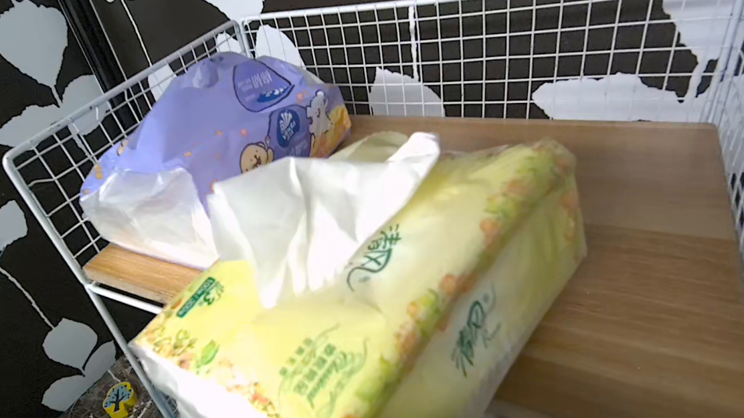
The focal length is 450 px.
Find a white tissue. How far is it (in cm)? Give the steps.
Position in the image: (296, 215)
Edge pixels: (217, 254), (425, 177)
Span in pixels = sqrt((425 - 217)**2 + (254 - 177)**2) = 222 px
Physical span ~ 6.8 cm
Depth = focal length * physical span / span in pixels = 450 * 6.8 / 222 = 13.8 cm
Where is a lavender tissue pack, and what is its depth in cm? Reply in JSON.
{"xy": [247, 111], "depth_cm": 23.3}
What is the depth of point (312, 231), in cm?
12.9
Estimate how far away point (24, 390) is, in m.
0.715
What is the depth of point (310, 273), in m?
0.124
